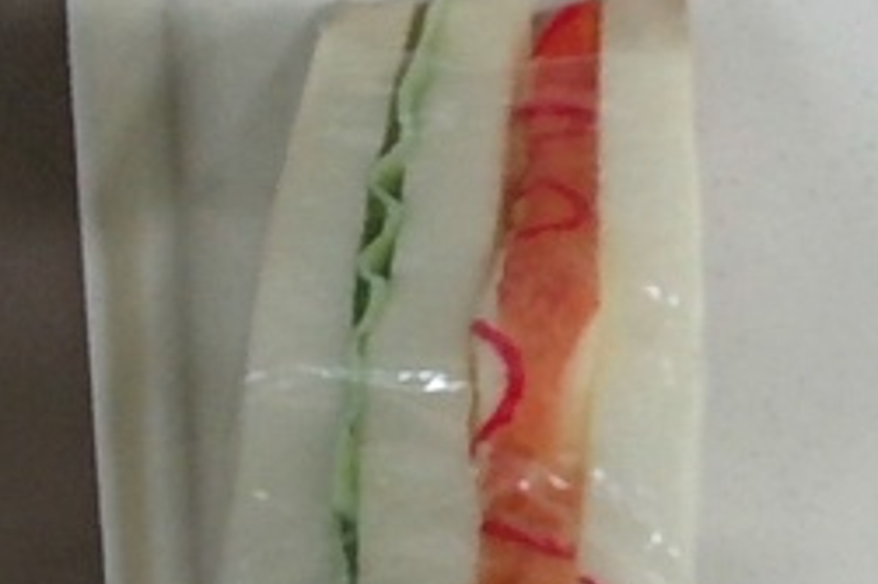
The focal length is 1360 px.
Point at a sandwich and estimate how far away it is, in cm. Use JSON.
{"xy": [473, 480], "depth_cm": 14.1}
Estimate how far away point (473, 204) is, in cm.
15.5
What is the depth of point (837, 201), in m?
0.20
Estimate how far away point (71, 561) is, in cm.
21.4
